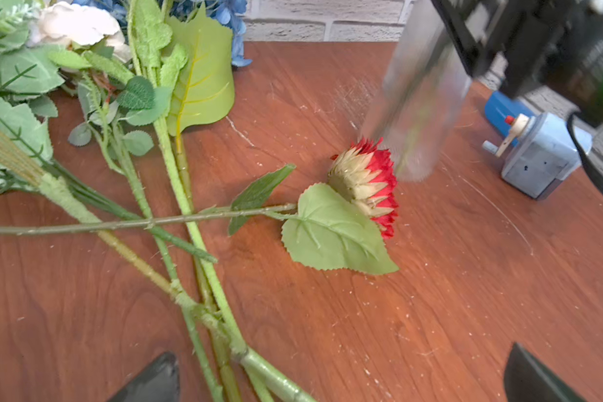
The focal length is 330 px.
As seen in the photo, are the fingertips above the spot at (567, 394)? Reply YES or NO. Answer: YES.
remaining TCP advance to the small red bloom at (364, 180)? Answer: 17.6 centimetres.
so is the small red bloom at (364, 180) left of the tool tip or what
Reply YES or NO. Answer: NO.
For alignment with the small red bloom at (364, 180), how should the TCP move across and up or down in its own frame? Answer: 1.6 centimetres right, 3.8 centimetres down.
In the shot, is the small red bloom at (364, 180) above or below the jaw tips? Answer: Above.
